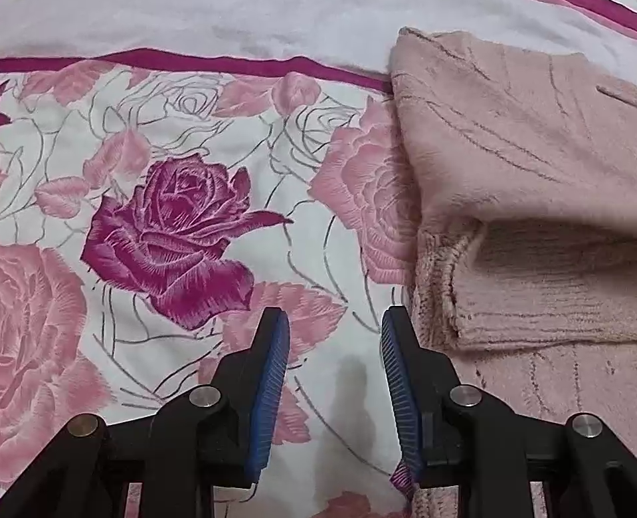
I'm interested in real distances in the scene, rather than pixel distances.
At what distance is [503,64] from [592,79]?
0.333ft

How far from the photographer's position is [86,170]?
0.635 feet

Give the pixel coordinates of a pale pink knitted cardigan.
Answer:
(567,180)

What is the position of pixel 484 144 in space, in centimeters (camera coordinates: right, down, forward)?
(9.4, -6.3, 21.1)

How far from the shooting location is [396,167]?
206 millimetres

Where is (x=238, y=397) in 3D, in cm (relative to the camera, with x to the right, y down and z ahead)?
(-1.8, 3.1, 8.5)

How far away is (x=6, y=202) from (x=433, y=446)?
0.231 metres

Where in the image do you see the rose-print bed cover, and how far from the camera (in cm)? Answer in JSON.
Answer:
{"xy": [103, 233], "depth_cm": 17.6}

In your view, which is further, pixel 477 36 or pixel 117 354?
pixel 477 36

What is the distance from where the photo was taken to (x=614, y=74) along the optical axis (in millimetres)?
287

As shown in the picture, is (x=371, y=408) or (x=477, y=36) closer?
(x=371, y=408)

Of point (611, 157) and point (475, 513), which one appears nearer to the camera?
point (475, 513)

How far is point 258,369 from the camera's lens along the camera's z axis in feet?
0.308

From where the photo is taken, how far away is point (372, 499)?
0.132 m

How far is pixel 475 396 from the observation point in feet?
0.257

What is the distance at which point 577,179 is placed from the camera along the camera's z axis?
0.210 meters

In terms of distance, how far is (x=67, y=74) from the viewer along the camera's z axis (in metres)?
0.226

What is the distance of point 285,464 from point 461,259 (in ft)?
0.346

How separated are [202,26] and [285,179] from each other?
0.517 feet
